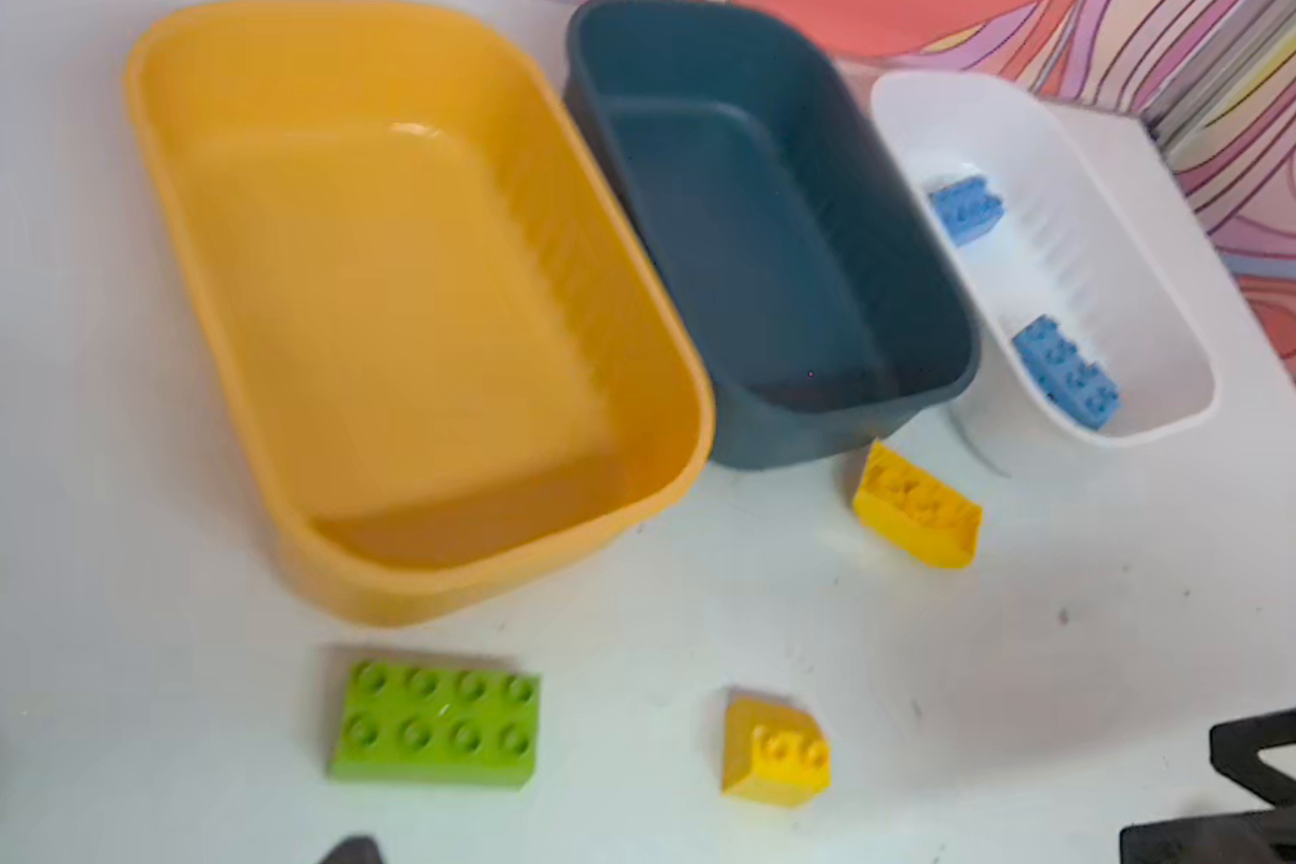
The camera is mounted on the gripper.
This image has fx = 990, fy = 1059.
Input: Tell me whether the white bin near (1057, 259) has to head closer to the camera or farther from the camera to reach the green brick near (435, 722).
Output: closer
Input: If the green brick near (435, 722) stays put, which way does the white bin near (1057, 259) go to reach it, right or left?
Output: left
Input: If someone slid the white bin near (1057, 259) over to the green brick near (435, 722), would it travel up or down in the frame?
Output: down
